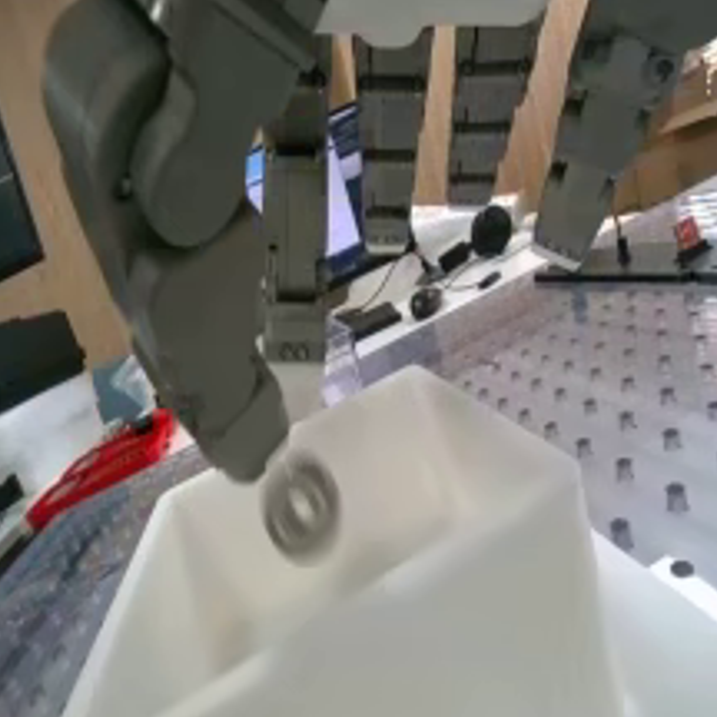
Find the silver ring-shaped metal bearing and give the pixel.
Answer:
[303,509]

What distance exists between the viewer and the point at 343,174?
1.122m

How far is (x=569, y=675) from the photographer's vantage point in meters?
0.095

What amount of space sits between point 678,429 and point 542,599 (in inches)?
5.41

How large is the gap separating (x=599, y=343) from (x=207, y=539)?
0.254m

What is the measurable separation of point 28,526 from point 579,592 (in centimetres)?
89.9

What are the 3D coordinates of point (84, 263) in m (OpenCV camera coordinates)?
(-1.502, -0.392, 2.488)

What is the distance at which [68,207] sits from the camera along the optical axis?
2.442 meters

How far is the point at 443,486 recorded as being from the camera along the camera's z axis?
18.0 centimetres

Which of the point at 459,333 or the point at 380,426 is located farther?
the point at 459,333

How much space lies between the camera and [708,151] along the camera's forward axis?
2566 millimetres

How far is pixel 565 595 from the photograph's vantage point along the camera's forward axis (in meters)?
0.094

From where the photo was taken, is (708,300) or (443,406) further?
(708,300)

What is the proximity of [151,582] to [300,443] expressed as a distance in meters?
0.063

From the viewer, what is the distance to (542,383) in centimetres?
27.8

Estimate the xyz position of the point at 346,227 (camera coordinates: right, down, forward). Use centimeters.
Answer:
(-2.9, -24.5, 112.4)

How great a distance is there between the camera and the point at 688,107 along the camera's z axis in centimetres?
267.2

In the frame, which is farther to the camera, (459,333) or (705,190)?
(705,190)
